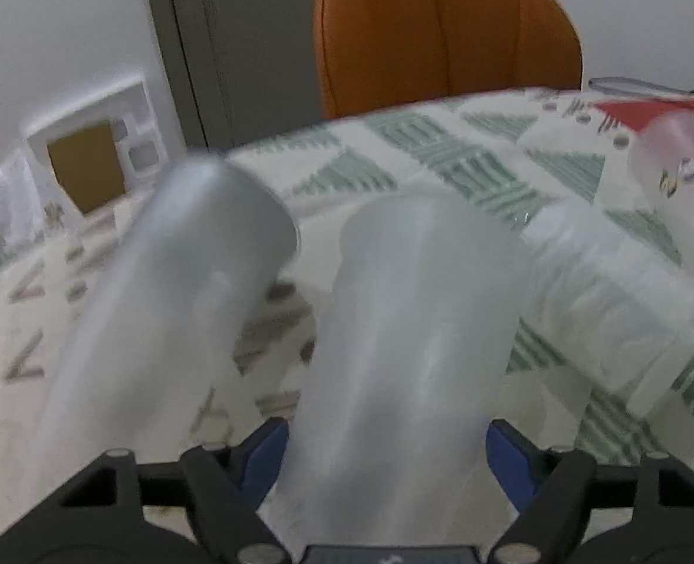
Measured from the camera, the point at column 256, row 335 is 0.22m away.
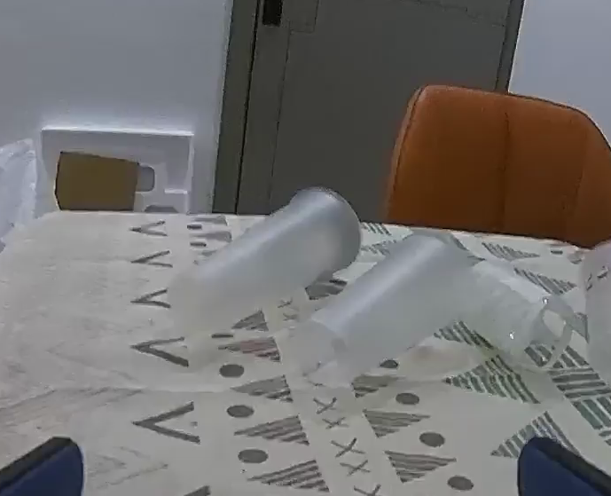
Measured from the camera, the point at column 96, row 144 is 1.82m away.
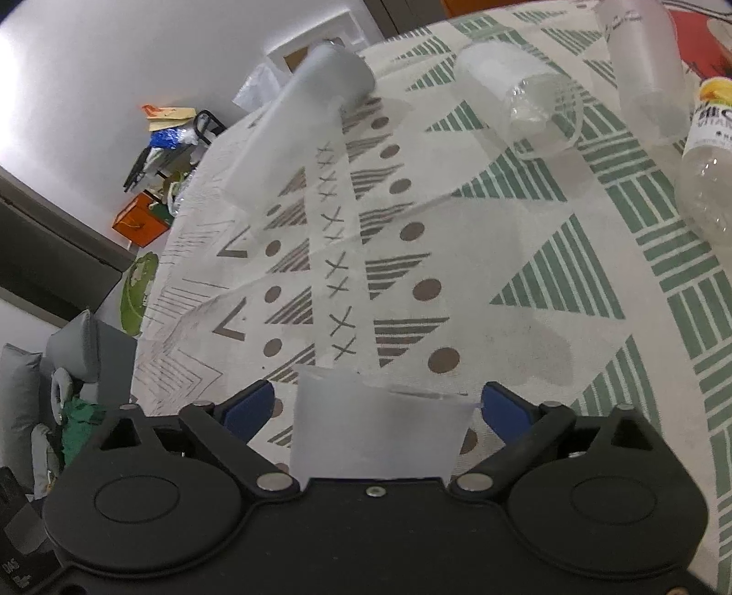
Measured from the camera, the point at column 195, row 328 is 0.30m away.
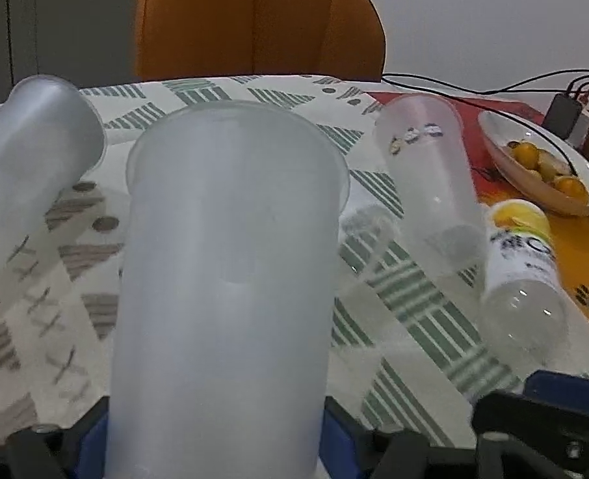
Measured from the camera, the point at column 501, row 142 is 0.57m away.
